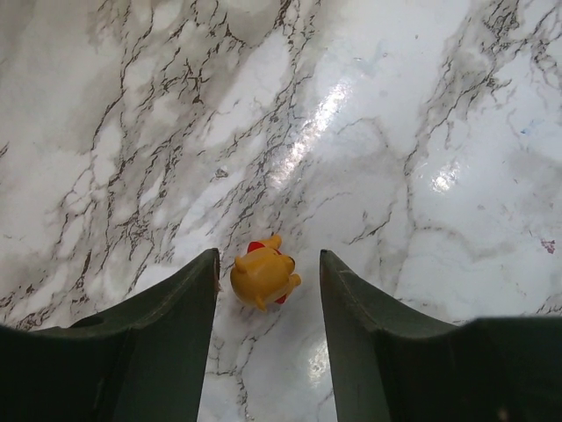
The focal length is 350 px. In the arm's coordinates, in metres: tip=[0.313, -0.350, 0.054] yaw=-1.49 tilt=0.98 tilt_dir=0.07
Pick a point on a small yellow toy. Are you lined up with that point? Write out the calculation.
Small yellow toy: at (262, 277)
Spot straight below the gripper: (268, 258)
Gap right in the picture ≈ -0.003 m
Gap up in the picture ≈ -0.007 m
Picture right, in the arm's axes = (cos(yaw), sin(yaw)) = (cos(-1.49), sin(-1.49)) = (0.081, -0.997)
Picture up, in the arm's axes = (-sin(yaw), cos(yaw)) = (0.997, 0.081)
Move = gap right × picture right + gap up × picture up = -0.003 × (0.081, -0.997) + (-0.007) × (0.997, 0.081) = (-0.007, 0.002) m
Target = tip + move = (0.313, -0.350) + (-0.007, 0.002) = (0.306, -0.348) m
Distance to move = √((-0.007)² + 0.002²) = 0.007 m
Lined up (within 0.02 m)? 0.007 < 0.02, so yes
